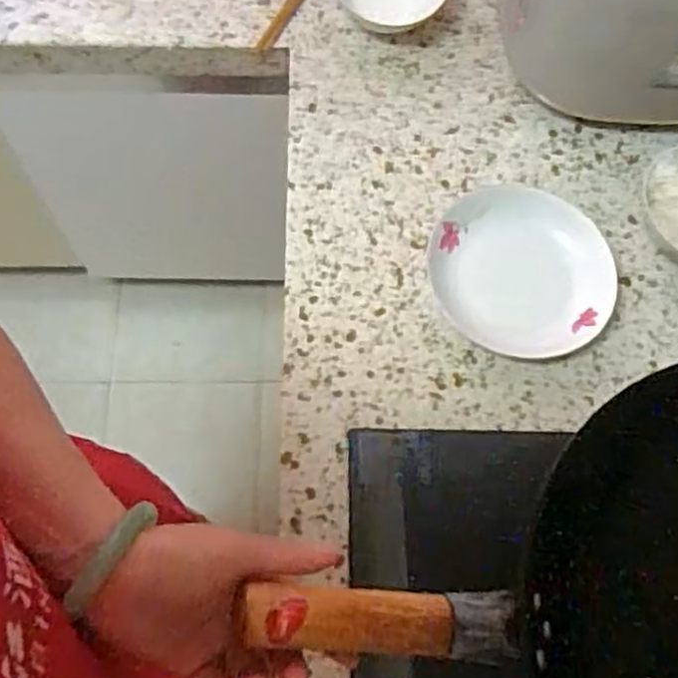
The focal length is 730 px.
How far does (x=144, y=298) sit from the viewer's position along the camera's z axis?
1.481 meters

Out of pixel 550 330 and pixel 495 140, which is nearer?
pixel 550 330

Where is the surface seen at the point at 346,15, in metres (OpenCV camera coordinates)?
(0.008, -0.362, 0.776)

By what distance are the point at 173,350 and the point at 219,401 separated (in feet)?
0.458

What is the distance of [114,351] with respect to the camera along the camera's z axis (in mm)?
1436

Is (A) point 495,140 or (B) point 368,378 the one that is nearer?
(B) point 368,378

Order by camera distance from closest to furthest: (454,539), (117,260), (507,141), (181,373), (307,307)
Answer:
(454,539) → (307,307) → (507,141) → (117,260) → (181,373)

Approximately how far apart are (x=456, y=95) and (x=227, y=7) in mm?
276

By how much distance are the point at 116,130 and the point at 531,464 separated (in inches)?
30.29

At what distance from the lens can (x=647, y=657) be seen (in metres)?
0.564

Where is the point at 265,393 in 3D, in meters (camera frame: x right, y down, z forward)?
(-0.146, 0.100, 1.441)

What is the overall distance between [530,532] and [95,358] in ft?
3.404

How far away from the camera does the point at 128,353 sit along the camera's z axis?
1440 mm

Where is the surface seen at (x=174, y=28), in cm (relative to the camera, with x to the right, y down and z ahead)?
(-18.2, -34.5, 76.3)

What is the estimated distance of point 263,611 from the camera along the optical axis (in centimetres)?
40.0

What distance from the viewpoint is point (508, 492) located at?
24.29 inches

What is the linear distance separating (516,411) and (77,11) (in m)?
0.625

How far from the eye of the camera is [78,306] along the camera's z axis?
1433 millimetres

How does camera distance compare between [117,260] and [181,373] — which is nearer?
[117,260]

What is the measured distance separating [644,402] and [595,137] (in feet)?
1.043

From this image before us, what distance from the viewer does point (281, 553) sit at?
1.368ft

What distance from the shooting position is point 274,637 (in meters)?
0.399

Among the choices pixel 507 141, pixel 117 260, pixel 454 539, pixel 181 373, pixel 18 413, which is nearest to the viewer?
pixel 18 413
